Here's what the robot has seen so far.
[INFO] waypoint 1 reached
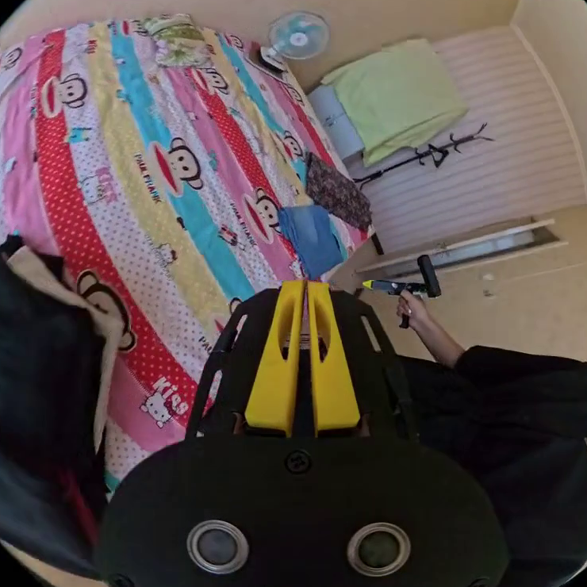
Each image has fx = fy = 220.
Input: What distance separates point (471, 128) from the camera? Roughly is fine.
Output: 1.5 m
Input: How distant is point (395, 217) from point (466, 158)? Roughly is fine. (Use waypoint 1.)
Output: 1.3 m
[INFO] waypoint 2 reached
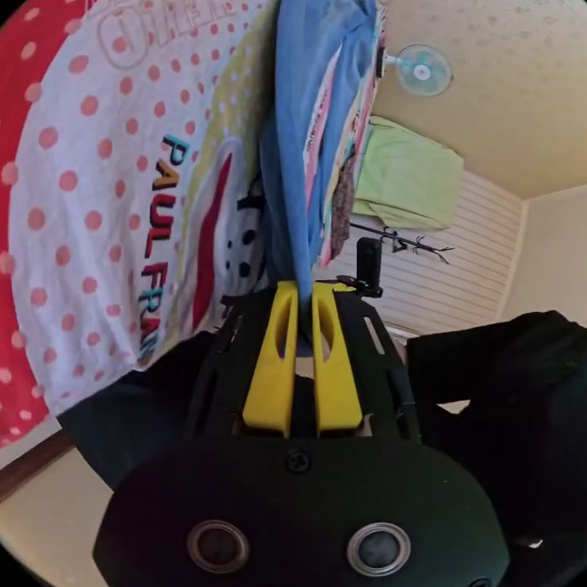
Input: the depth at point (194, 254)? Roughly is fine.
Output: 0.2 m
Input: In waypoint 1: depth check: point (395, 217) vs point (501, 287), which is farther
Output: point (395, 217)
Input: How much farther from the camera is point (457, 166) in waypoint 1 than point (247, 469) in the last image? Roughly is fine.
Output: 1.9 m
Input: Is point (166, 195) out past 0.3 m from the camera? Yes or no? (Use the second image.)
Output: no
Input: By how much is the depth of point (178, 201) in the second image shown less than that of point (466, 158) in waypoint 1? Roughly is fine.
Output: 1.6 m
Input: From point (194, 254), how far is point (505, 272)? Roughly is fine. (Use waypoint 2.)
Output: 3.8 m
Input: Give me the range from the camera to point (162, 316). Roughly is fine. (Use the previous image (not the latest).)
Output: 0.6 m
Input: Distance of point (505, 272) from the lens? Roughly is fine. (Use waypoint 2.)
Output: 2.3 m
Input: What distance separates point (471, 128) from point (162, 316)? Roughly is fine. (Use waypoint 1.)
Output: 3.1 m
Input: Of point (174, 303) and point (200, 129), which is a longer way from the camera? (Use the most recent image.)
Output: point (174, 303)
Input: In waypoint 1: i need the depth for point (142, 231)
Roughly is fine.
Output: 0.5 m
